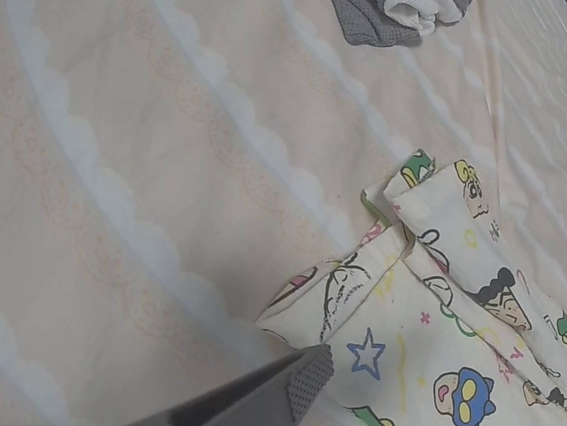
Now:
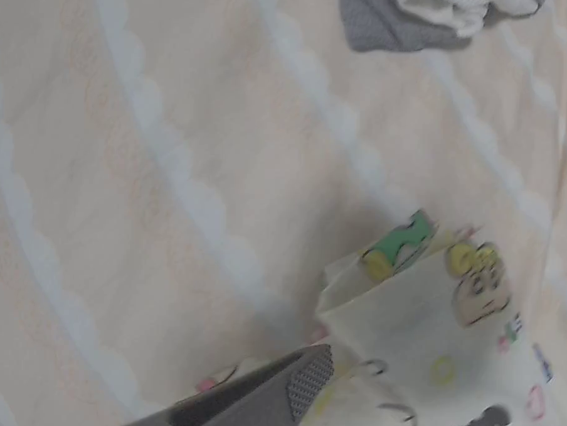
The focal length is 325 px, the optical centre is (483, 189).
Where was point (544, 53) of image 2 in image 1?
[469, 50]
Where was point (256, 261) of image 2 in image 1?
[316, 186]
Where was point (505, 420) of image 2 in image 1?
[511, 280]
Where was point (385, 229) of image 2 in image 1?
[396, 163]
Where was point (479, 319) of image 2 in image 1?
[478, 215]
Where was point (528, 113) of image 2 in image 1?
[466, 91]
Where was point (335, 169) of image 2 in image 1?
[358, 123]
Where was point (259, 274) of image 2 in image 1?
[320, 196]
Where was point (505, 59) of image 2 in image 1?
[444, 54]
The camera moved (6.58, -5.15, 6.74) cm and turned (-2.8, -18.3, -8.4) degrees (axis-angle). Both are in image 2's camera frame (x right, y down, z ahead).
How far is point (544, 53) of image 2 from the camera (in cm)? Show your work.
Same point in image 1: (469, 50)
Lens distortion: too large to triangulate
Depth: about 25.8 cm
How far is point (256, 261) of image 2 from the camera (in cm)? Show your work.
Same point in image 1: (316, 186)
Lens distortion: too large to triangulate
Depth: about 12.4 cm
